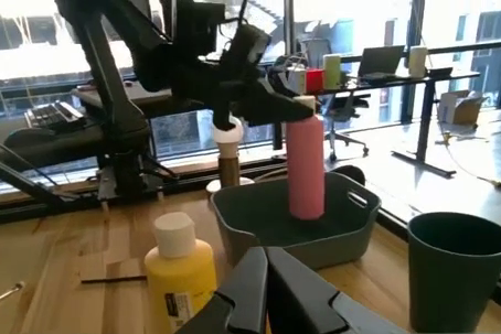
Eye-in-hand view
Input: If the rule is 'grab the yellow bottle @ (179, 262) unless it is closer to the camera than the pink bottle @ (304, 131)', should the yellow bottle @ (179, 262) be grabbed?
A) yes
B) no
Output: B
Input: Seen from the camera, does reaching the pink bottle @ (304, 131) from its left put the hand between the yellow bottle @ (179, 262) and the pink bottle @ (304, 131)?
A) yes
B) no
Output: A
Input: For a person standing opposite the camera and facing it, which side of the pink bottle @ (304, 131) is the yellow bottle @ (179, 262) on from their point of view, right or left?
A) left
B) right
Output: B
